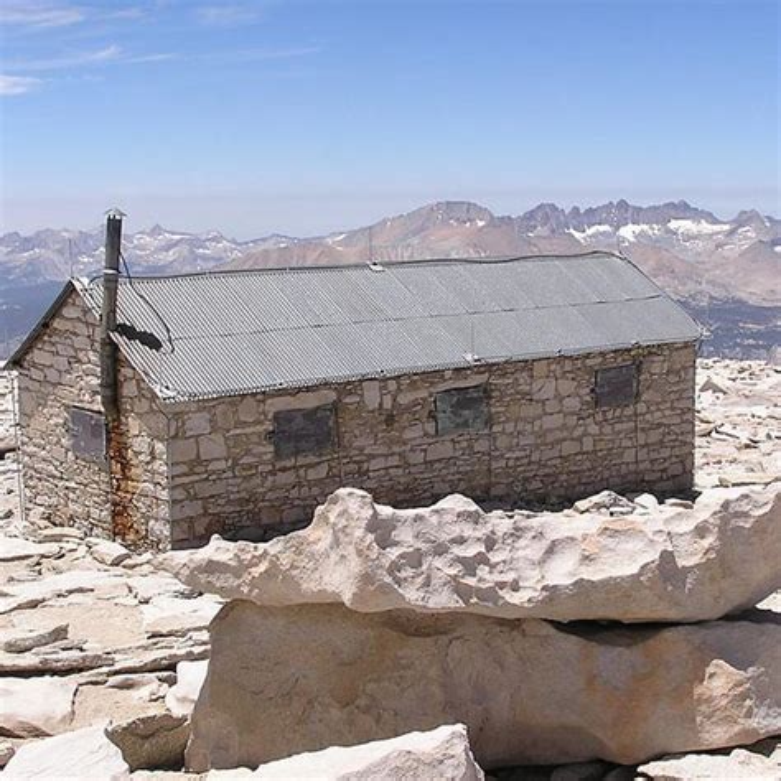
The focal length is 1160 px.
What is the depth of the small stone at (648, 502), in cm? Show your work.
Opposite edges: (634, 501), (658, 501)
Physical size ≈ 33.6 cm
Size in the image = 658 − 634 = 24 px
Distance from the camera = focal length × physical size / size in the image = 1160 × 33.6 / 24 = 1624.0 cm
